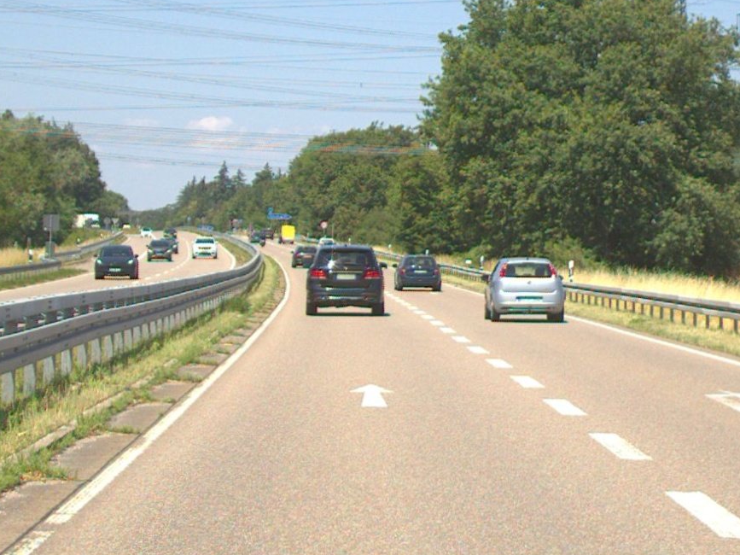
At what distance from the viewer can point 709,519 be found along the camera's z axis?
56.2ft

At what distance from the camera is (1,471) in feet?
61.2

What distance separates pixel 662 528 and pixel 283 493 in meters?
3.08

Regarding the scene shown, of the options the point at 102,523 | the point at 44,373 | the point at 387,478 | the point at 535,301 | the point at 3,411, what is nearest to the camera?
the point at 102,523

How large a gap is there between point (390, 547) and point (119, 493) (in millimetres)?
3702

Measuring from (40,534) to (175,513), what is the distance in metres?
1.54

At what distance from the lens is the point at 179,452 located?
2227cm

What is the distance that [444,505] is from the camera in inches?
704

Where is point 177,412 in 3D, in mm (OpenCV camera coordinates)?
(-1815, 1270, 27688)

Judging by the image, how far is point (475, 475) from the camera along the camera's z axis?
20373 millimetres

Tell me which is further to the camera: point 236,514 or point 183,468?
point 183,468

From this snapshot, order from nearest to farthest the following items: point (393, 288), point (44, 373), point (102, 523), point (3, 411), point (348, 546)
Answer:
1. point (348, 546)
2. point (102, 523)
3. point (3, 411)
4. point (44, 373)
5. point (393, 288)

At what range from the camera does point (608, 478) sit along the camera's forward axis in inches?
788

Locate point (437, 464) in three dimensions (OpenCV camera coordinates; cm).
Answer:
(49, 136, 2130)

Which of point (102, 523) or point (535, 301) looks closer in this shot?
point (102, 523)

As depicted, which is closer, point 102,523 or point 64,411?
point 102,523

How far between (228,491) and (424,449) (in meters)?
4.26

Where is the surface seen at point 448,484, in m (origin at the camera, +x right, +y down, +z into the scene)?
(0.52, 1.36, 19.38)

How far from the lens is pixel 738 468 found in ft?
69.9

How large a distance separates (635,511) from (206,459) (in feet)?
15.6

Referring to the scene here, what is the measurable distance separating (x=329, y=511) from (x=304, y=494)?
49.5 inches

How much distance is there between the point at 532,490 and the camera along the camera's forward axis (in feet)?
62.6

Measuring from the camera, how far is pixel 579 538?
626 inches
